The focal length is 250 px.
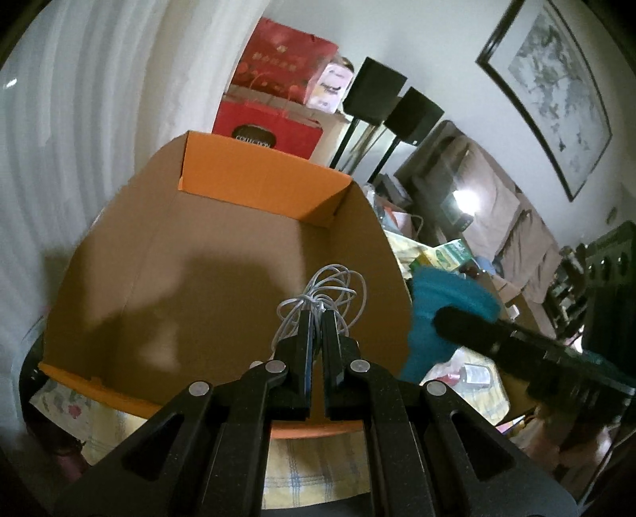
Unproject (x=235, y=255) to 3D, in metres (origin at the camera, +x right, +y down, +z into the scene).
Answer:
(-0.093, -0.001, 0.273)

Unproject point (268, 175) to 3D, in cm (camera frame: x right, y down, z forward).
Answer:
(-6.2, -10.6, 30.7)

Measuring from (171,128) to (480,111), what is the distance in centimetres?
138.0

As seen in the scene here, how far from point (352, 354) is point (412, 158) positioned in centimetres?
126.9

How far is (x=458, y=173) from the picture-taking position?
0.934 m

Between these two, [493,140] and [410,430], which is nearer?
[410,430]

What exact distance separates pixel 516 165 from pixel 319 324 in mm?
1734

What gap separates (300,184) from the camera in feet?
1.049

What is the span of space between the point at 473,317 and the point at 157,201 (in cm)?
29.6

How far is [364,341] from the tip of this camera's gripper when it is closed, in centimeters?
12.2

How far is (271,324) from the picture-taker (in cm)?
23.6

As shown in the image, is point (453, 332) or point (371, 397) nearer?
point (371, 397)

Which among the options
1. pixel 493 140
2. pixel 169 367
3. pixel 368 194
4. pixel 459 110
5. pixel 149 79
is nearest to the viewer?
pixel 169 367

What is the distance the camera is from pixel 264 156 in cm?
28.8

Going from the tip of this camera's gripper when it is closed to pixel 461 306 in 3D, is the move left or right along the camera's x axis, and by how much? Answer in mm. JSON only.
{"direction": "right", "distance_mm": 80}

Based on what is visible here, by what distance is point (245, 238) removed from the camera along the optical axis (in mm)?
297

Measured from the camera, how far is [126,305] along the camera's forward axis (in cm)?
17.5

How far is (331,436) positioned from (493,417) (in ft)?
0.985

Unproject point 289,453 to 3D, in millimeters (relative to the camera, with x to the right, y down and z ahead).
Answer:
(-22, 165, 155)

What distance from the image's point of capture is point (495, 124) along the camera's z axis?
94.4cm

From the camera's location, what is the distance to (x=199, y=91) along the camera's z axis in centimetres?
29.8

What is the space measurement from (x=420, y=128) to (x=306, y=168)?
0.792 meters

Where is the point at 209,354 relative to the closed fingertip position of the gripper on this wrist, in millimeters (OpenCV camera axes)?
(-93, 51, 57)

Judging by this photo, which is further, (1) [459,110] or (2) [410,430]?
(1) [459,110]

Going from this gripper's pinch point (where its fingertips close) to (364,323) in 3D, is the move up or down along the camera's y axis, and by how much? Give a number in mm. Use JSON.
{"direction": "down", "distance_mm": 34}

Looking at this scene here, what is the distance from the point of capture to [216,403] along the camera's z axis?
0.065 m

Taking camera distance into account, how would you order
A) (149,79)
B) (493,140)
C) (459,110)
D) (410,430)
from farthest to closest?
(493,140), (459,110), (149,79), (410,430)
